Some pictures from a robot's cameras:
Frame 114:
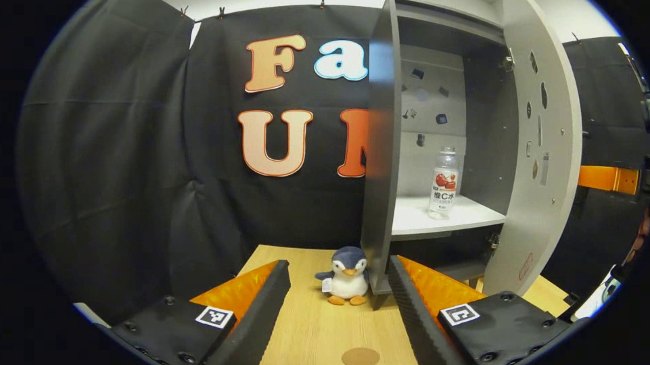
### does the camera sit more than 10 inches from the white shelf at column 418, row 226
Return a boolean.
True

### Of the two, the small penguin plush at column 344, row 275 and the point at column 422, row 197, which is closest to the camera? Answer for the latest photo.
The small penguin plush at column 344, row 275

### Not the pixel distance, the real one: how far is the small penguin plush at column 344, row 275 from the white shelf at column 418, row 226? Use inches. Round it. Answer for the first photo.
11 inches

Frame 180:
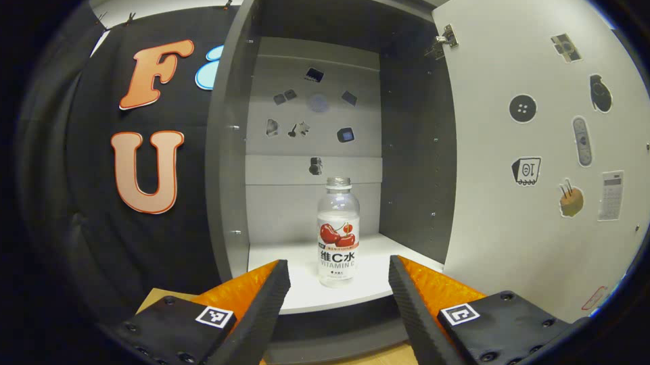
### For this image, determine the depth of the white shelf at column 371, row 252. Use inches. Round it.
18 inches

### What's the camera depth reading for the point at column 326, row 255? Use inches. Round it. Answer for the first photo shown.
36 inches

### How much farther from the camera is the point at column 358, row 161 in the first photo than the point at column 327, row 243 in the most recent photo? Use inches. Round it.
22 inches

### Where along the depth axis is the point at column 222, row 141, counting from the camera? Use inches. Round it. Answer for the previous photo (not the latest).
35 inches

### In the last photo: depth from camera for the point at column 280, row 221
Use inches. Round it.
20 inches

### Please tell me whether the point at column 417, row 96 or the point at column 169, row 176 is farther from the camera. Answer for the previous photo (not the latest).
The point at column 169, row 176

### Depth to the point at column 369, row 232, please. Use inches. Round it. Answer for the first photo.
25 inches

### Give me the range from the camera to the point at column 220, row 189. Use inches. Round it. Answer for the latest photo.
8 inches

